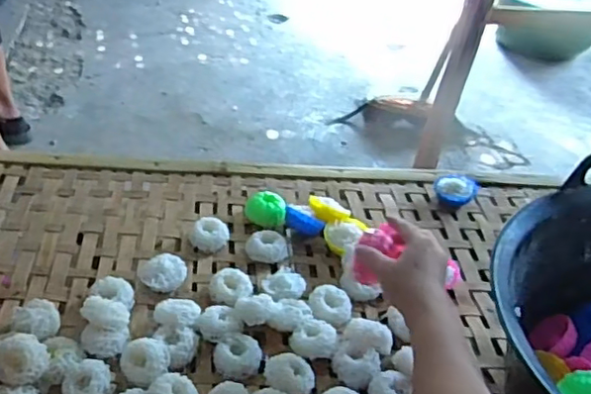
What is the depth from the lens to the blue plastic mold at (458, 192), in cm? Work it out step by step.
Edges: (433, 189), (478, 189)
Actual span parallel to the image plane ≈ 7.0 cm
Span in the image = 478 - 433 = 45 px
Focal length ≈ 590 px
Distance from the camera = focal length × actual span / span in the image = 590 × 7.0 / 45 = 91.8 cm
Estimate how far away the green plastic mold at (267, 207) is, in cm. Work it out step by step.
Edges: (243, 210), (286, 210)
Actual span parallel to the image plane ≈ 6.1 cm
Span in the image = 286 - 243 = 43 px
Distance from the camera = focal length × actual span / span in the image = 590 × 6.1 / 43 = 83.7 cm
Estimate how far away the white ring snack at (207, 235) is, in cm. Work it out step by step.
Edges: (189, 235), (230, 235)
Actual span parallel to the image plane ≈ 5.5 cm
Span in the image = 230 - 189 = 41 px
Distance from the camera = focal length × actual span / span in the image = 590 × 5.5 / 41 = 79.1 cm
